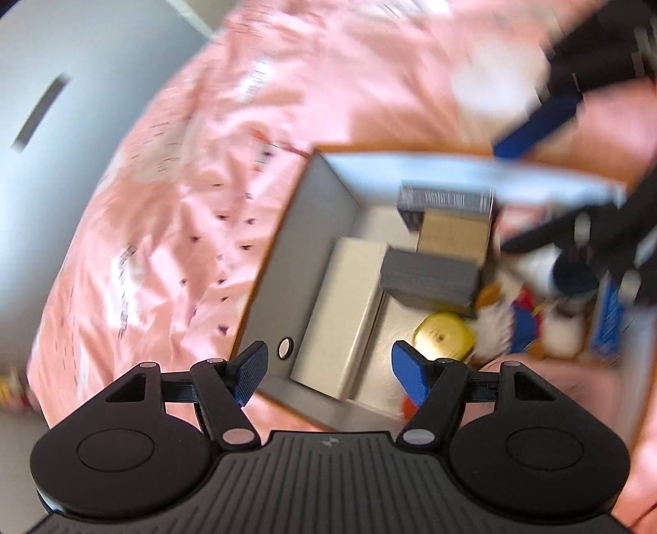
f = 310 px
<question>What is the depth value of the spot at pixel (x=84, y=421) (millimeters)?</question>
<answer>around 51 mm</answer>
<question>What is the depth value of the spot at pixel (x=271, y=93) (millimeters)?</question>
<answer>around 515 mm</answer>
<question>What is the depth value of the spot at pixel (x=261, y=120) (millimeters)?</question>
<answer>around 497 mm</answer>
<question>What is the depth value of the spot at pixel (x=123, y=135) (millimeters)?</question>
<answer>around 1337 mm</answer>
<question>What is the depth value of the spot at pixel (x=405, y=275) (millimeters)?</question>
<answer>around 206 mm</answer>
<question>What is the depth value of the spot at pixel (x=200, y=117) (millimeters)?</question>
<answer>around 657 mm</answer>
